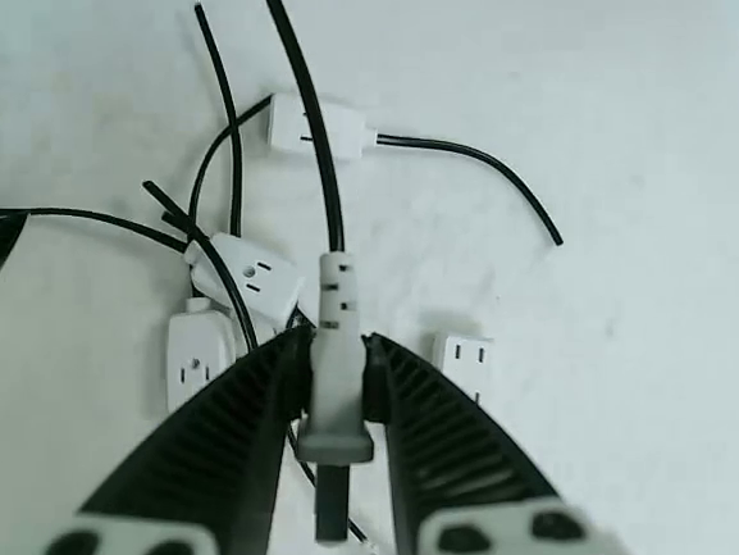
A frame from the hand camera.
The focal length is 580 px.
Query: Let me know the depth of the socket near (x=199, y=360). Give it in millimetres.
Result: 298 mm
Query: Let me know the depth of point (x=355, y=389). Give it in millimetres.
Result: 123 mm
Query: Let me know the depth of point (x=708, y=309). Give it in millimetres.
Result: 332 mm
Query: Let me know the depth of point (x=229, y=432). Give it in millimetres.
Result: 100 mm
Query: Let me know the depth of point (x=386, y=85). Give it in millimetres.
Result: 333 mm
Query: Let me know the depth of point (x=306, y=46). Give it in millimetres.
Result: 331 mm
